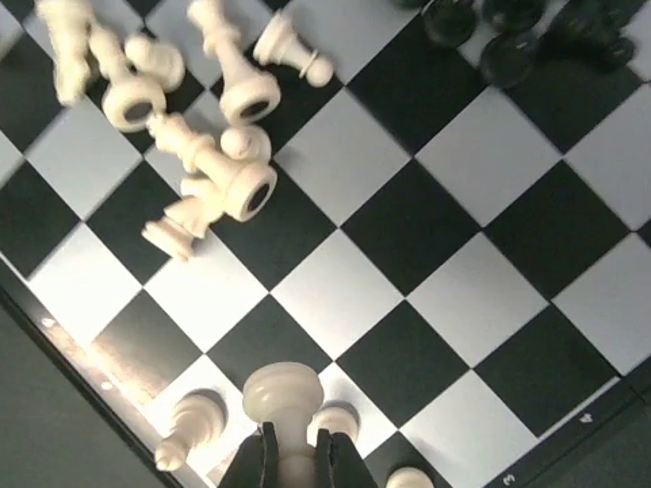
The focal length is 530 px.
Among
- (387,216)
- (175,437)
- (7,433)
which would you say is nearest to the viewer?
(175,437)

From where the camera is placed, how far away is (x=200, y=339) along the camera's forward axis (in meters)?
0.178

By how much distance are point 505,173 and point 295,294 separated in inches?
2.99

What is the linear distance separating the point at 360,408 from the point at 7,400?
142 mm

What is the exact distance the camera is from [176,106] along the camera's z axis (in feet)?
0.577

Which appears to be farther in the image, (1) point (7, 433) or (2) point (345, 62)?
(1) point (7, 433)

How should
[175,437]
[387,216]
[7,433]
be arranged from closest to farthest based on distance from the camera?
[175,437]
[387,216]
[7,433]

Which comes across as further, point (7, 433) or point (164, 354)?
point (7, 433)

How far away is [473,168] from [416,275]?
38mm

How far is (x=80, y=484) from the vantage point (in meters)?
0.199

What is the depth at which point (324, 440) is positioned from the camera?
0.084 meters

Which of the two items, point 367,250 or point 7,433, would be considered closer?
point 367,250

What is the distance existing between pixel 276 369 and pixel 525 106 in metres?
0.119

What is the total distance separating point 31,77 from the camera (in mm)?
179

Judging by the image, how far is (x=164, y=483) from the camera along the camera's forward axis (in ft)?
0.597

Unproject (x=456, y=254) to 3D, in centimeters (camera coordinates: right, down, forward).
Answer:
(4.1, 0.4, 17.2)

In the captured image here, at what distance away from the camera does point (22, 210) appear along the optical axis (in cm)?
18.1

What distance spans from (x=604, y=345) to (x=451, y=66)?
3.91 inches

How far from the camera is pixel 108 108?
0.160 metres

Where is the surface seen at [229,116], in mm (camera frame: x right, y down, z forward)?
(-29, -38, 162)

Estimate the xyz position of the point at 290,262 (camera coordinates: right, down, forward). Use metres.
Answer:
(-0.012, 0.006, 0.175)

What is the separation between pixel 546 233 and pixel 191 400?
0.127 metres

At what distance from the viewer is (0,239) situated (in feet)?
0.595
